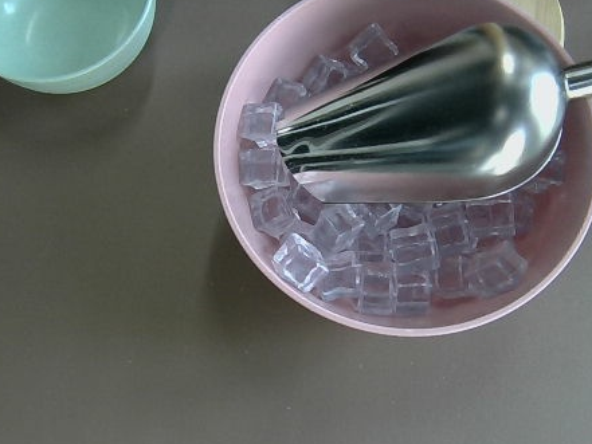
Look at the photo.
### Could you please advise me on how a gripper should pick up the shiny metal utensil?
Grasp it firmly by its handle at the right and lift it slowly so that no clear cubes spill.

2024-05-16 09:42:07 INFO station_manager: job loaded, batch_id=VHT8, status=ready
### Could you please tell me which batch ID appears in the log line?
VHT8

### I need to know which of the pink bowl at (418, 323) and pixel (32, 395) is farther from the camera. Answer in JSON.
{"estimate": "pixel (32, 395)"}

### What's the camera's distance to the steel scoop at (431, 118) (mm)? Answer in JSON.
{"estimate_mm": 318}

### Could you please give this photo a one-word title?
Scooping

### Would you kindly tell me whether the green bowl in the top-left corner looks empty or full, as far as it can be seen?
Empty, as far as visible

